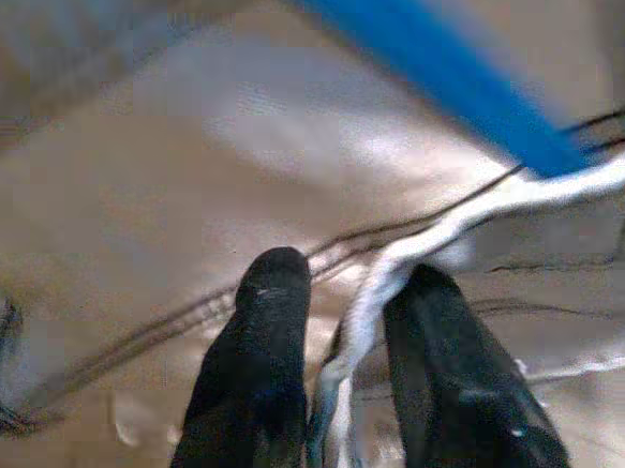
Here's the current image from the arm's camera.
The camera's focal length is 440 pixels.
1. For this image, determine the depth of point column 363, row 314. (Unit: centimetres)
8
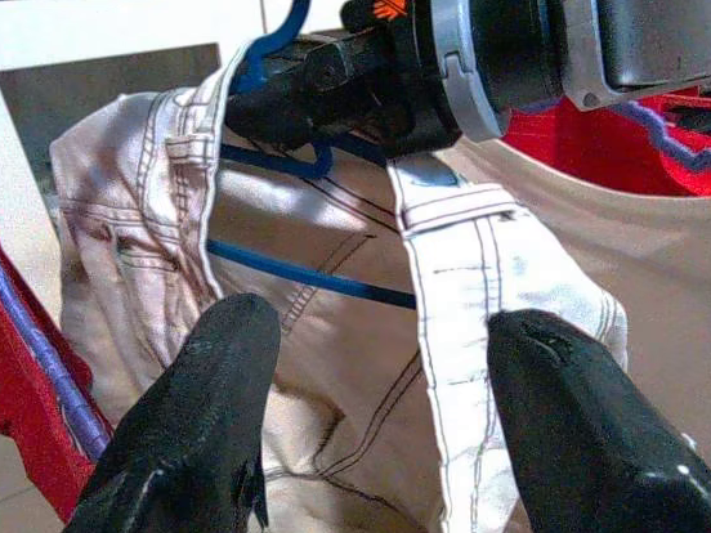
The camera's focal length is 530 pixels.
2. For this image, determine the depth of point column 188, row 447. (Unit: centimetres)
6
